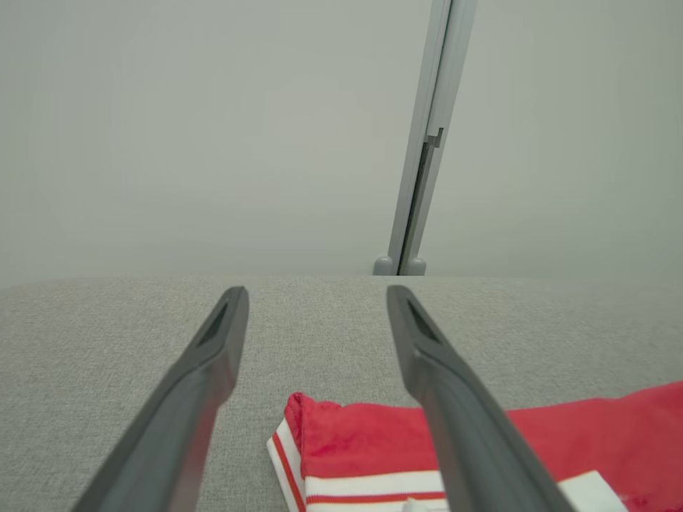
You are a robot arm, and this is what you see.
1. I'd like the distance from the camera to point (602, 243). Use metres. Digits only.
0.810
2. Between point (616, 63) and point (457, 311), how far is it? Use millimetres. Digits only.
629
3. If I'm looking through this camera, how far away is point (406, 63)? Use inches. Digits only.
23.9
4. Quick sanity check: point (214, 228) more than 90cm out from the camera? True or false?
False
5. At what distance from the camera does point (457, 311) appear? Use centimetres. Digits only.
35.1
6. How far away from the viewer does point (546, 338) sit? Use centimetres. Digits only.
31.9
